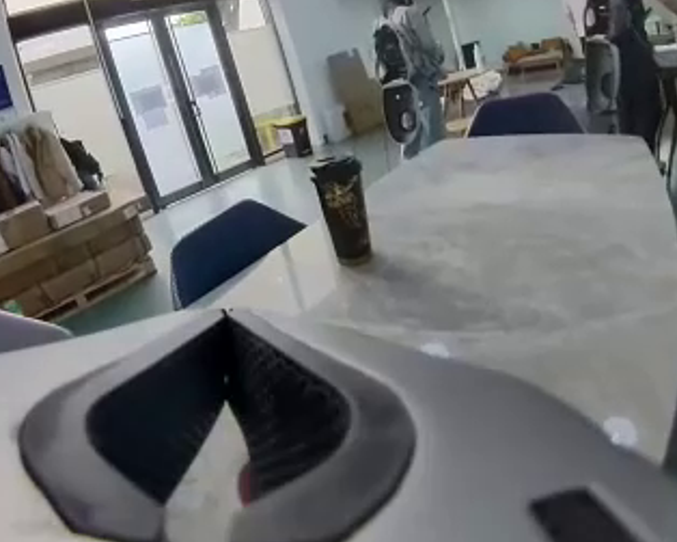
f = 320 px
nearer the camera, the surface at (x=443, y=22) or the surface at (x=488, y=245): surface at (x=488, y=245)
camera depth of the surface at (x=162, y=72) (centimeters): 283
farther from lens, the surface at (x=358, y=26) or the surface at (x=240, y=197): surface at (x=358, y=26)
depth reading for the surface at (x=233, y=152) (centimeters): 381
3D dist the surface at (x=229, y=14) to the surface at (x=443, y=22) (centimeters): 375
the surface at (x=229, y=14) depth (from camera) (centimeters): 308
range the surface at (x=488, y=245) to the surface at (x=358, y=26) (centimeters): 498
